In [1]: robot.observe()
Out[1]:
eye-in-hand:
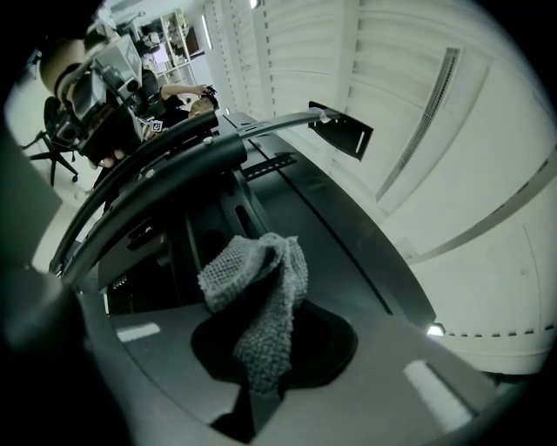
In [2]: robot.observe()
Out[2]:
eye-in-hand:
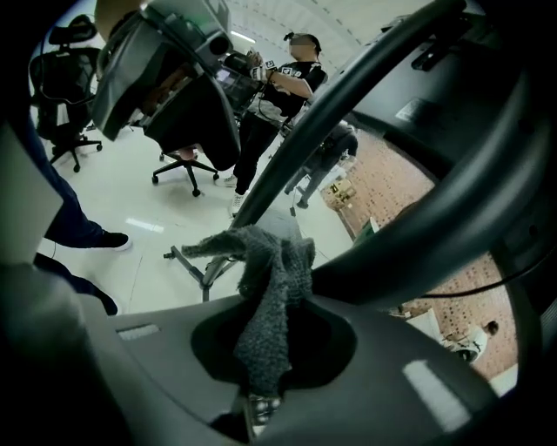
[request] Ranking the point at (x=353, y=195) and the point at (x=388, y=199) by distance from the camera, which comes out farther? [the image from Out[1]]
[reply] the point at (x=353, y=195)
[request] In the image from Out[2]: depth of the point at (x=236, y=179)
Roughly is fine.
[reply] 55 inches
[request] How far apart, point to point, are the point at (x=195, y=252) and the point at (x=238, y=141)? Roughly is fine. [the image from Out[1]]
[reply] 6 inches
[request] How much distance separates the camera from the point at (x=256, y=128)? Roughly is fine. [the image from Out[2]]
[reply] 35 inches
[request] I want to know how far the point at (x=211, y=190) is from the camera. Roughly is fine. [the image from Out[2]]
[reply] 47 inches
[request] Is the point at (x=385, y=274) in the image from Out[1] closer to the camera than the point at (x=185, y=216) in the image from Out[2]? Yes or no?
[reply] yes
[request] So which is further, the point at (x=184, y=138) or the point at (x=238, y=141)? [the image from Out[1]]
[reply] the point at (x=184, y=138)
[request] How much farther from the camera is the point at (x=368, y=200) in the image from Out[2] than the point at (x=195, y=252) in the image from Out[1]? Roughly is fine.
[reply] 101 inches
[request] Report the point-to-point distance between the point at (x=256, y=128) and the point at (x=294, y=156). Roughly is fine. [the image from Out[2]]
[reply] 38 inches
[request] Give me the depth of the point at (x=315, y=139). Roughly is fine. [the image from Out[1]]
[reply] 70 inches
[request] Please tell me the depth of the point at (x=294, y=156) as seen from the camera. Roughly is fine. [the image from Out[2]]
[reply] 8 inches
